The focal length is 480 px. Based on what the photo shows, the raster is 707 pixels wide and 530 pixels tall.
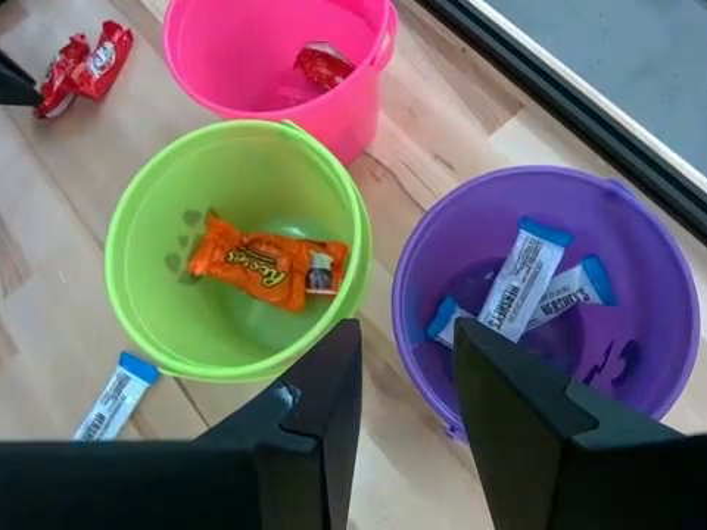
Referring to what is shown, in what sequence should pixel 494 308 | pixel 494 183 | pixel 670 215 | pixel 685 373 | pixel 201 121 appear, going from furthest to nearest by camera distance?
pixel 201 121
pixel 670 215
pixel 494 308
pixel 494 183
pixel 685 373

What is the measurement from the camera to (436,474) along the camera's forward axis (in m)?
0.324

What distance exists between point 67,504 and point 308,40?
0.414 metres

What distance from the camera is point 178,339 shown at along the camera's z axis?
0.942ft

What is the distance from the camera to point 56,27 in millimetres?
484

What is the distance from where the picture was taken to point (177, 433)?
0.358m

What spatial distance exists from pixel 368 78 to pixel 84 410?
321 millimetres

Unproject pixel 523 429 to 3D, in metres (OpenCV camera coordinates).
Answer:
(0.026, 0.025, 0.071)

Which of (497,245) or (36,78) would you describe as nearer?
(497,245)

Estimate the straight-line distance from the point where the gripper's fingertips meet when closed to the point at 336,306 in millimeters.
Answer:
137

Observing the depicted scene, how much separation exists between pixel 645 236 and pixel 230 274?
26.1 cm

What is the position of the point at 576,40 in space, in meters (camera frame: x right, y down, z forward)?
(0.637, -0.641, 1.331)

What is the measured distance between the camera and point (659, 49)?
1287 millimetres

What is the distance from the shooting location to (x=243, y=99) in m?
0.400

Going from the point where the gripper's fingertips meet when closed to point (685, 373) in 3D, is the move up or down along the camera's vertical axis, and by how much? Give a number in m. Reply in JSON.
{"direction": "down", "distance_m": 0.032}

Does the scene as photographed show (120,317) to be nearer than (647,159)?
Yes

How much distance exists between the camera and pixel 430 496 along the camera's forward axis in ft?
1.053

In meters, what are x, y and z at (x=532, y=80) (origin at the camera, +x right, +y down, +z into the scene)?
(0.142, -0.147, 0.374)

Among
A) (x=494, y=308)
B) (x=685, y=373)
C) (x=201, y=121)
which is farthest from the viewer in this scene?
(x=201, y=121)

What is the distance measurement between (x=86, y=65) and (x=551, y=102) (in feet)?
1.325

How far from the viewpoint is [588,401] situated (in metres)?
0.067

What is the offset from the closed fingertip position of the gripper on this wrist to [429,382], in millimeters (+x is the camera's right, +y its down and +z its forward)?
(24, 42, 138)

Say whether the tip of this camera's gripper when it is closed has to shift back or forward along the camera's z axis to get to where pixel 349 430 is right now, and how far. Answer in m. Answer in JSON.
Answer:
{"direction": "back", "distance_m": 0.030}

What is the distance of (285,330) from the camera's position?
14.22 inches

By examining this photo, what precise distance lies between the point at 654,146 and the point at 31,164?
1.727 feet

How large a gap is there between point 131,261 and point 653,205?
14.27 inches
